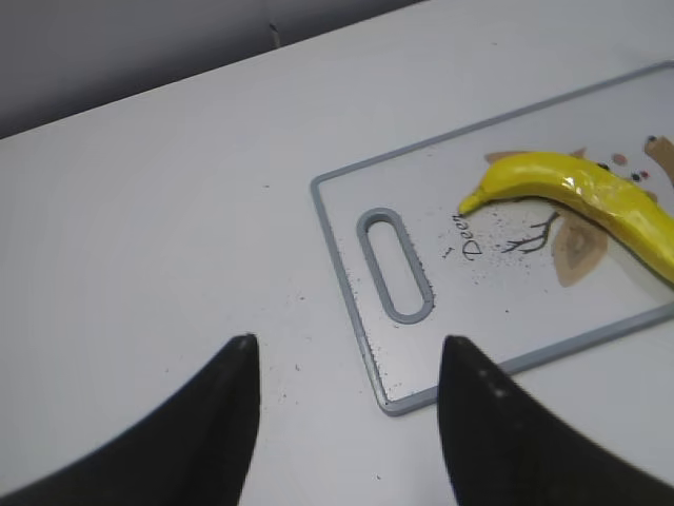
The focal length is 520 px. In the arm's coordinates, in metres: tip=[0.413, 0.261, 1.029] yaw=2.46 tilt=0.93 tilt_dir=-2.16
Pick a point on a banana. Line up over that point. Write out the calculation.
Banana: pixel (572, 181)
Spot straight below the gripper: (387, 502)
Gap right in the image ≈ 0.152 m
Gap up in the image ≈ 0.219 m
Image right, in the arm's axes = (cos(yaw), sin(yaw)) = (cos(2.46), sin(2.46)) = (-0.777, 0.630)
Image up, in the arm's axes = (-sin(yaw), cos(yaw)) = (-0.630, -0.777)
Move = gap right * image right + gap up * image up = 0.152 * (-0.777, 0.630) + 0.219 * (-0.630, -0.777) = (-0.256, -0.074) m
Target = tip + move = (0.413, 0.261) + (-0.256, -0.074) = (0.157, 0.187) m
Distance to move = sqrt((-0.256)^2 + (-0.074)^2) = 0.266 m
Lined up already (within 0.02 m)? 0.266 >= 0.02, so no
